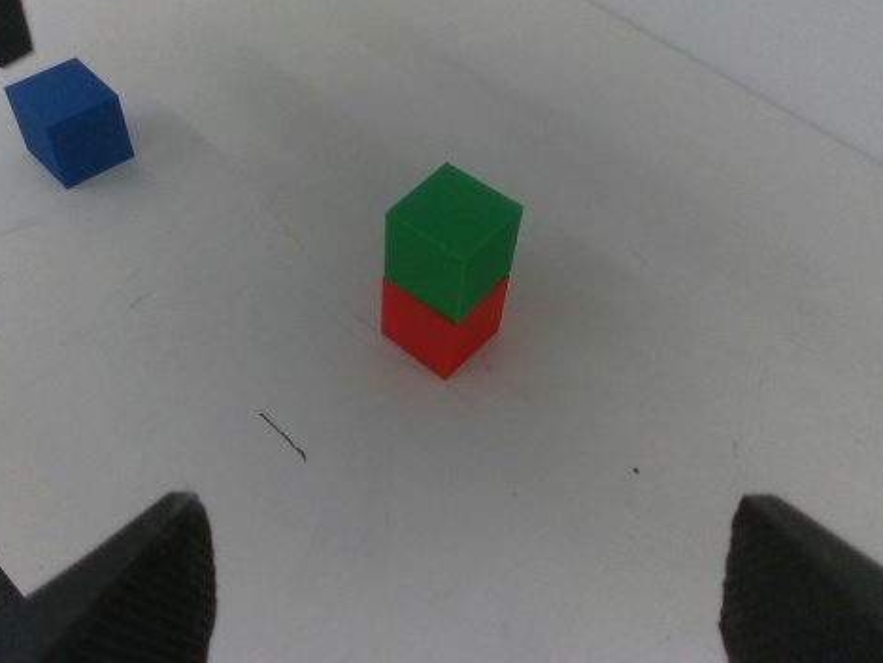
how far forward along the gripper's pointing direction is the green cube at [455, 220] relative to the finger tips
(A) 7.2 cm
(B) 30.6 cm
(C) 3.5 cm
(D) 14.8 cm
(B) 30.6 cm
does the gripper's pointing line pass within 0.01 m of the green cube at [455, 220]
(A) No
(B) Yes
(A) No
